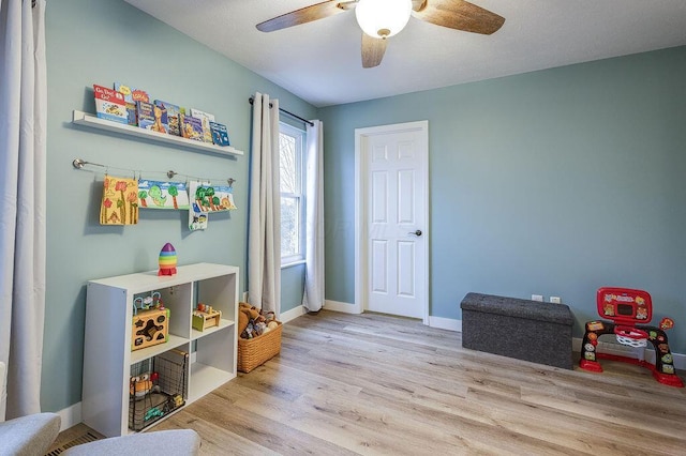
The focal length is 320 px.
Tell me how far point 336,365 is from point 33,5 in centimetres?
271

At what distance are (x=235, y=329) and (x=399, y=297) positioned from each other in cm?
195

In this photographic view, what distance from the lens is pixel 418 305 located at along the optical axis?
3.51 meters

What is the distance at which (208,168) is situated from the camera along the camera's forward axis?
2502 millimetres

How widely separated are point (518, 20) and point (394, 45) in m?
0.83

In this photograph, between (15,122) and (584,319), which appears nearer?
(15,122)

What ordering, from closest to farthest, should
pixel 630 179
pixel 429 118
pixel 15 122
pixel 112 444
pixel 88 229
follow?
pixel 112 444 < pixel 15 122 < pixel 88 229 < pixel 630 179 < pixel 429 118

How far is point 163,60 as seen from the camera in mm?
2180

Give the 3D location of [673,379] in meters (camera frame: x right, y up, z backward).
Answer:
(2.26, -1.03, -2.18)

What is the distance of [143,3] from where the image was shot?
198 cm

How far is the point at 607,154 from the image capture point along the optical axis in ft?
8.68

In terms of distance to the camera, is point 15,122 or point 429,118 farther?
point 429,118

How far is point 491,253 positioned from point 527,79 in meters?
1.61

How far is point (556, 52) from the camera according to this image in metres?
2.53

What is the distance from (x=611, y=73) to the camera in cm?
262

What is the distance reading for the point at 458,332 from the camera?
10.4 ft

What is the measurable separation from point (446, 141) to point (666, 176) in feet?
5.62

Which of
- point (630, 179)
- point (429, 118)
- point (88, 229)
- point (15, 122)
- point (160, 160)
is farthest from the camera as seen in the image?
point (429, 118)

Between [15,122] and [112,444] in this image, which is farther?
[15,122]

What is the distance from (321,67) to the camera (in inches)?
112

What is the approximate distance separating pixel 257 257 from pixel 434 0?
7.20 ft

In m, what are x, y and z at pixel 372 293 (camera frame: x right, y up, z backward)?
(0.35, -0.77, -3.76)

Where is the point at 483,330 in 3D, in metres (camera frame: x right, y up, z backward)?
(1.19, -0.87, -2.71)
